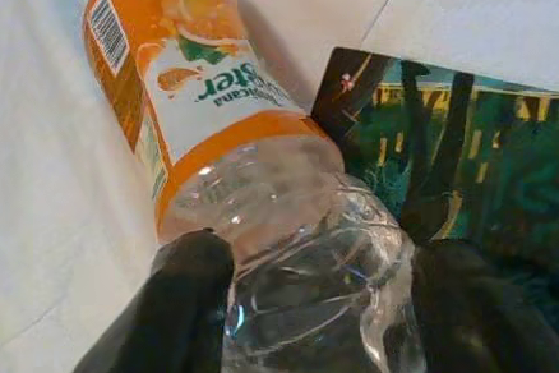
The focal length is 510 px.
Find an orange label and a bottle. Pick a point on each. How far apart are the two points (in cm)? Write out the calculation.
Orange label: at (192, 95), depth ≈ 14.8 cm
Bottle: at (322, 363), depth ≈ 11.5 cm
Difference in the image plane ≈ 7.6 cm
Depth difference = 14.8 − 11.5 = 3.3 cm
Straight-line distance = √(difference in the image plane² + depth difference²) = √(7.6² + 3.3²) = 8.3 cm
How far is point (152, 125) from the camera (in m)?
0.153
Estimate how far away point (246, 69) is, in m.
0.158
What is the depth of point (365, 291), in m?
0.113
